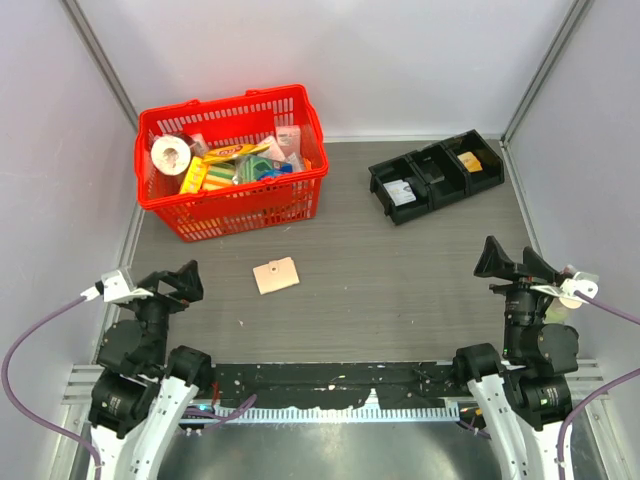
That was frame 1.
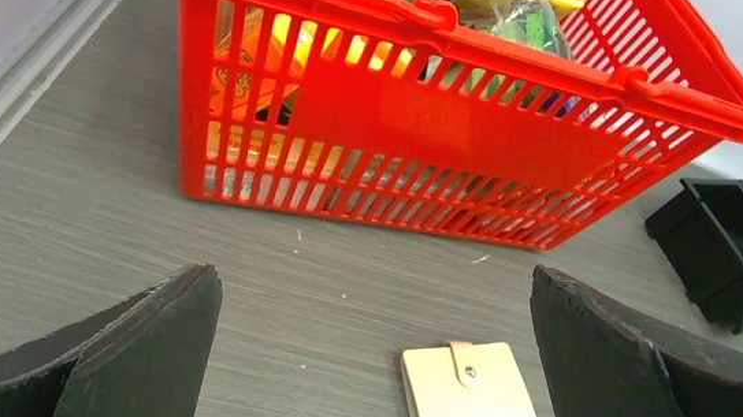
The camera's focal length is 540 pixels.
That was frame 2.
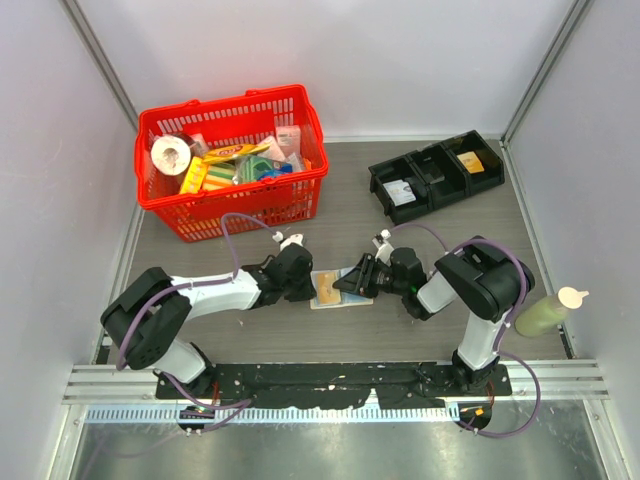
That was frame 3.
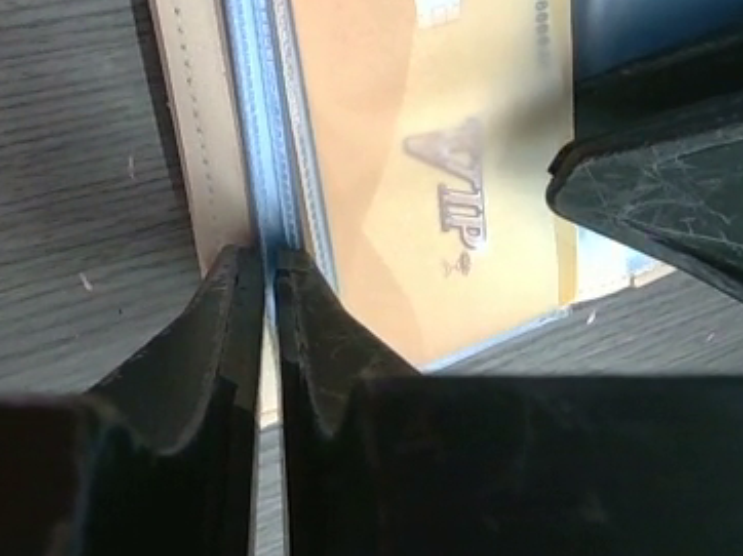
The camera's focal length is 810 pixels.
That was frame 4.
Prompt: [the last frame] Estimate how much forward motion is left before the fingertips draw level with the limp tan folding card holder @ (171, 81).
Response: The approach depth from the fingertips to the limp tan folding card holder @ (171, 81) is about 15 millimeters.

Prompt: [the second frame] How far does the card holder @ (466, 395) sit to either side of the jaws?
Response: The lateral move that lines the hand up with the card holder @ (466, 395) is 66 millimeters to the right.

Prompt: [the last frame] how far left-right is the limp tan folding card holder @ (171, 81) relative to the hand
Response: The side offset from the fingertips to the limp tan folding card holder @ (171, 81) works out to 15 millimeters to the left.

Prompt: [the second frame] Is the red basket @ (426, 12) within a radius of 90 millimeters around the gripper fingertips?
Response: no

